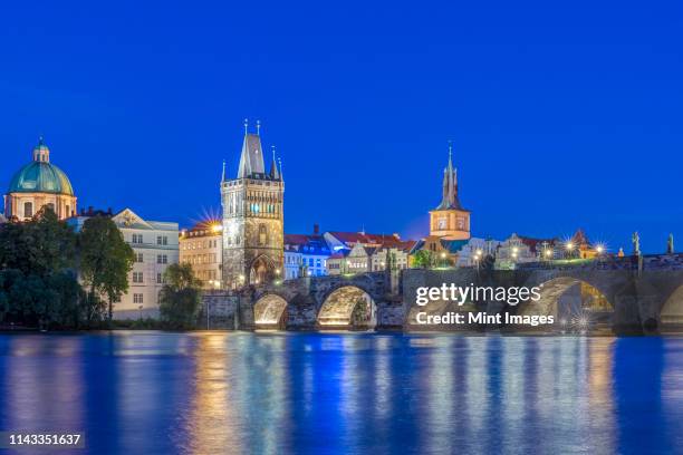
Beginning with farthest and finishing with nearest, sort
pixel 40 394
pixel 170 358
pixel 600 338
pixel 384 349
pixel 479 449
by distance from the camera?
pixel 600 338
pixel 384 349
pixel 170 358
pixel 40 394
pixel 479 449

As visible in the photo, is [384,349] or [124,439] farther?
[384,349]

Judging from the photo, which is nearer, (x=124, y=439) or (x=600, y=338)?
(x=124, y=439)

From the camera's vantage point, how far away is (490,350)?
5709 cm

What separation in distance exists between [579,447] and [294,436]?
18.5ft

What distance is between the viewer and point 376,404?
2788 centimetres

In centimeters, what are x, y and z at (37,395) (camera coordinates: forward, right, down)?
(2989, -840, 464)

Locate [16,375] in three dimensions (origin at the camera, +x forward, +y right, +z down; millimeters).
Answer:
(37781, -11357, 5162)

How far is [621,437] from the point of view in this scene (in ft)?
71.3

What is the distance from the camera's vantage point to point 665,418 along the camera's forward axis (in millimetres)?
24828

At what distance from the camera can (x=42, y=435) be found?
21.8 metres

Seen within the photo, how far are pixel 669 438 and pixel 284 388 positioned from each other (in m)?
13.8

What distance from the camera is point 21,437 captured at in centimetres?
2139

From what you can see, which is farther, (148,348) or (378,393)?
(148,348)

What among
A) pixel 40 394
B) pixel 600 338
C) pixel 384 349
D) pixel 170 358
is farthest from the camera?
pixel 600 338

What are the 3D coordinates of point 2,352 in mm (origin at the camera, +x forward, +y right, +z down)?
(54750, -17135, 6352)

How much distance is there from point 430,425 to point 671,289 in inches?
2278

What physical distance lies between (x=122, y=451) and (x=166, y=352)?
37214 mm

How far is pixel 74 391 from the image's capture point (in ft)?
102

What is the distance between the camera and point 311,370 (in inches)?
1617

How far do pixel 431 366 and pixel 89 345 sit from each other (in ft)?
96.2

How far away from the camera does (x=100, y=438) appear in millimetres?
21547

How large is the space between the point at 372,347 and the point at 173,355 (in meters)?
14.4
